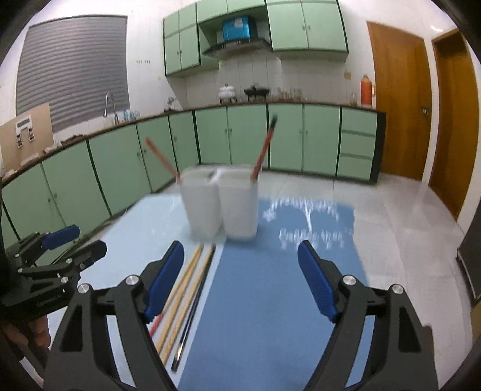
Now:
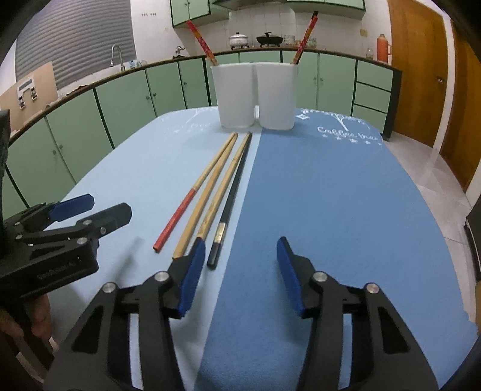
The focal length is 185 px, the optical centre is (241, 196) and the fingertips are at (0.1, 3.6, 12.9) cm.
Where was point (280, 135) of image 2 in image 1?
[242, 248]
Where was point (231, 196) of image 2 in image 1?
[188, 321]
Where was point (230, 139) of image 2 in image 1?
[195, 254]
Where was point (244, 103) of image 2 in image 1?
[209, 216]
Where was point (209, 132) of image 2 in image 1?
[180, 240]
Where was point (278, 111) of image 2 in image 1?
[240, 223]
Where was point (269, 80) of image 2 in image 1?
[230, 200]
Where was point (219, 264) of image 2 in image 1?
[178, 370]
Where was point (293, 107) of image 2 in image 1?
[255, 215]
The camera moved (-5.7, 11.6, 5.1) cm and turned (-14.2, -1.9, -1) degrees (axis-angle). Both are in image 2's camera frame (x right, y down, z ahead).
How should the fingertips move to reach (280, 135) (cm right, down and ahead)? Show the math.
In image 1: (242, 248)
Lens distortion: too large to triangulate
Depth by eye ~ 29.7 cm
Right of the camera ~ 6.7 cm
Down from the camera ~ -10.4 cm
Offset = (right, down, depth) - fingertips = (6.7, -10.4, 29.7) - (0.1, 3.6, 12.9) = (6.6, -14.0, 16.8) cm
Is that point where the fingertips would close? no
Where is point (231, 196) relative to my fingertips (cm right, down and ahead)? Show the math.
In image 1: (188, 321)
Lens distortion: too large to triangulate
Depth by eye ~ 18.6 cm
Right of the camera = (x - centre x) * depth / focal length = (231 - 241) * 18.6 / 185 = -1.0 cm
Down from the camera = (y - centre y) * depth / focal length = (196 - 196) * 18.6 / 185 = 0.0 cm
Offset = (right, down, depth) - fingertips = (-1.0, 0.0, 18.6) - (0.1, 3.6, 12.9) = (-1.1, -3.6, 5.7) cm
Is that point where the fingertips would close? no
